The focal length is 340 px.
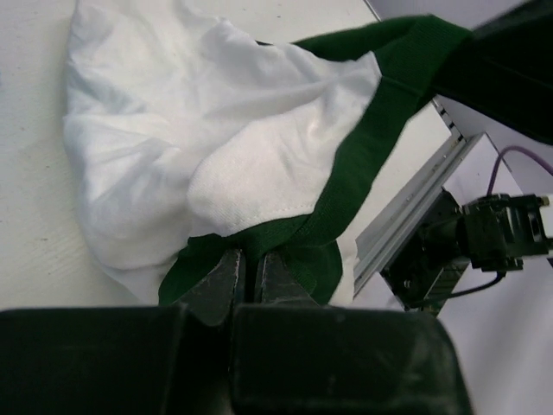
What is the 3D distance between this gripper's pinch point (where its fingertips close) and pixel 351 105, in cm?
8.7

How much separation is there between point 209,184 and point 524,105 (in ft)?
0.539

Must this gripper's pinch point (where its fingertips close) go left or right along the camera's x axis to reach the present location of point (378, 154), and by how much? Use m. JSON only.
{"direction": "right", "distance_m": 0.058}

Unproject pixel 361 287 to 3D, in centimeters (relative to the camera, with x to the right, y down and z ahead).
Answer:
(11.3, 9.5, 41.9)

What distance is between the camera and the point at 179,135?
10.98 inches

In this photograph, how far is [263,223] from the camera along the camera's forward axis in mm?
127

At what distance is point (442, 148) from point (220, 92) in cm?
43.4

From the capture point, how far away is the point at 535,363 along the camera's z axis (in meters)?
0.556

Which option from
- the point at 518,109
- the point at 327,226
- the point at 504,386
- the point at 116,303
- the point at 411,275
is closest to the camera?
the point at 327,226

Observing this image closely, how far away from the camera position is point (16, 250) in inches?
10.66

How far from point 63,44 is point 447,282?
1.835 ft

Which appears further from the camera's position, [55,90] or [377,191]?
[377,191]

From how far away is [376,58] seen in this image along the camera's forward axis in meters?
0.179

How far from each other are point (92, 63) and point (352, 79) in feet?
0.745

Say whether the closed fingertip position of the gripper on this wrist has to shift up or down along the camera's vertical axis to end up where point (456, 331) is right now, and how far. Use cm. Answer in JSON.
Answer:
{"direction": "down", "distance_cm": 15.9}

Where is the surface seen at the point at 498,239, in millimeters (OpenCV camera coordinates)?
(250, 32, 367)

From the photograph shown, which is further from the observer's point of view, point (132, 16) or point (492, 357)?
point (492, 357)

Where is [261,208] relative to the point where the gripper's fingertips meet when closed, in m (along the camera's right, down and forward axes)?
(0.002, -0.017, -0.021)

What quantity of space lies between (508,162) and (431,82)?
582mm

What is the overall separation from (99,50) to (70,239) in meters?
0.164

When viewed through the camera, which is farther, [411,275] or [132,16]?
[411,275]

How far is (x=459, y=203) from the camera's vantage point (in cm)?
55.1

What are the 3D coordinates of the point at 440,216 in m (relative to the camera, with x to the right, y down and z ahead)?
(0.260, 0.009, 0.516)

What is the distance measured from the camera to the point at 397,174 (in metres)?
0.501

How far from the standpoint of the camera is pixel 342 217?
0.149 m

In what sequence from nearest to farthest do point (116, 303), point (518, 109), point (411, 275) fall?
point (518, 109) → point (116, 303) → point (411, 275)

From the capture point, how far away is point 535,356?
22.06 inches
